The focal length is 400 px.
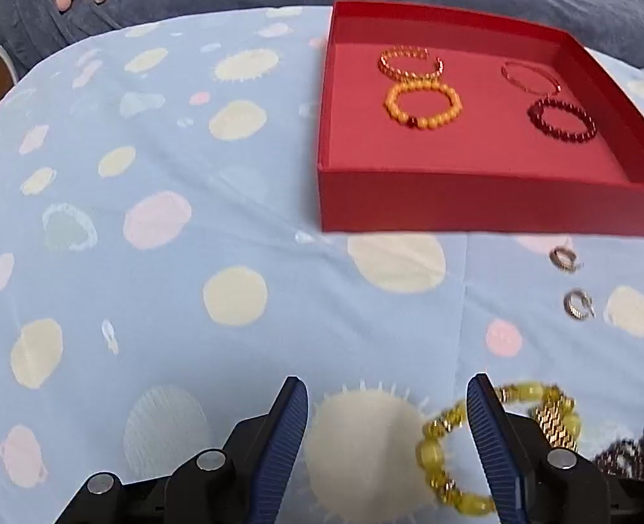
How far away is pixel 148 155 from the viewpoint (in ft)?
0.891

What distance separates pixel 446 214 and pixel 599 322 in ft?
0.355

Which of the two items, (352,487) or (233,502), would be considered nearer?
(233,502)

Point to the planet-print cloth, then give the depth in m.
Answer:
(159, 261), 0.217 m

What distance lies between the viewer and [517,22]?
0.305 metres

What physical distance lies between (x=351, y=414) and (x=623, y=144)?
0.957ft

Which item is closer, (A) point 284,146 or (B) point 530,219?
(B) point 530,219

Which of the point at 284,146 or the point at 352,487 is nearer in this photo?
the point at 352,487

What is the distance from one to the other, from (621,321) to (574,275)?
4.1 cm

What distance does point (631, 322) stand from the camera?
17.6 cm

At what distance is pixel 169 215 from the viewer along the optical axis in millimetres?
236

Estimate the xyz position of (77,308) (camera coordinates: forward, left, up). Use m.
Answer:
(0.203, 0.147, -0.025)

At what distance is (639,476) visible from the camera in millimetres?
127

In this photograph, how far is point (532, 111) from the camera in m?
0.281

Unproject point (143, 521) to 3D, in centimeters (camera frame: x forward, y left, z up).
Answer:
(6.6, 4.1, -5.5)

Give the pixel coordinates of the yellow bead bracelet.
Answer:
[448,461]

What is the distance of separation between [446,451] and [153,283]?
17.4 cm

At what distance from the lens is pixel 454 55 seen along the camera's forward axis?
336 mm

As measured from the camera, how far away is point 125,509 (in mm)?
67

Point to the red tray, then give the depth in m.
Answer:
[499, 210], 0.196 m
